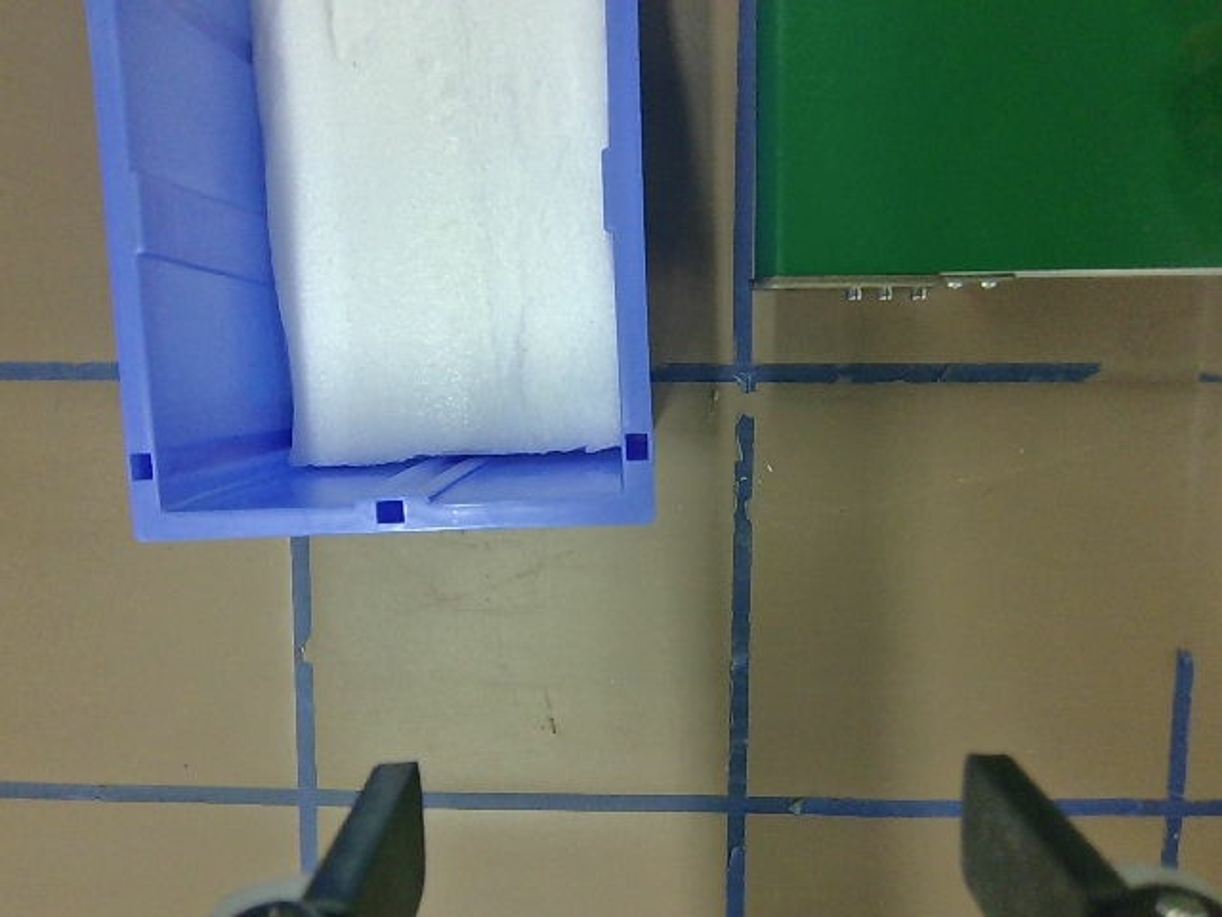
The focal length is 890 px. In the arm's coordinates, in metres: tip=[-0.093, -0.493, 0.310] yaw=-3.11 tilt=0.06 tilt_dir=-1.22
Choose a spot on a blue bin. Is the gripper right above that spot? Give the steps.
Blue bin: at (197, 316)
Going straight down, the gripper lands at: (654, 533)
Error right in the image ≈ -0.190 m
Error up in the image ≈ 0.108 m
Image right, in the arm's axes = (cos(yaw), sin(yaw)) = (cos(-3.11), sin(-3.11)) = (-1.000, -0.032)
Image up, in the arm's axes = (-sin(yaw), cos(yaw)) = (0.032, -1.000)
Move = error right × image right + error up × image up = -0.190 × (-1.000, -0.032) + 0.108 × (0.032, -1.000) = (0.193, -0.102) m
Goal = tip + move = (-0.093, -0.493) + (0.193, -0.102) = (0.100, -0.595) m
Distance to move = √(0.193² + (-0.102)²) = 0.218 m
Lined up (within 0.02 m)? 0.218 ≥ 0.02, so no
